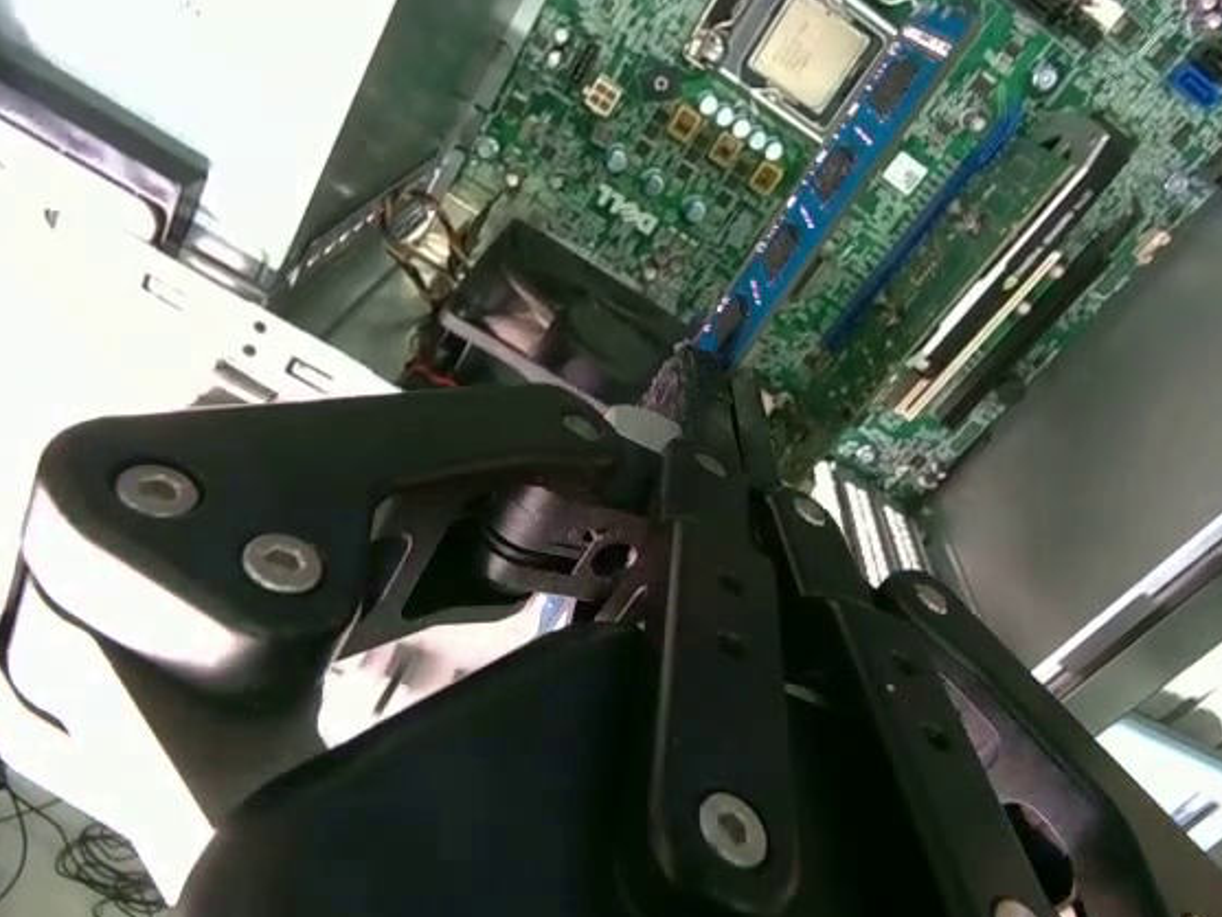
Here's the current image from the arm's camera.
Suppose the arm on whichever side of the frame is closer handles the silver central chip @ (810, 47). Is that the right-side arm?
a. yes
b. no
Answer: a.
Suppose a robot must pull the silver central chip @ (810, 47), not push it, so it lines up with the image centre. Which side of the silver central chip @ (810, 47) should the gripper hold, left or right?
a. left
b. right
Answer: a.
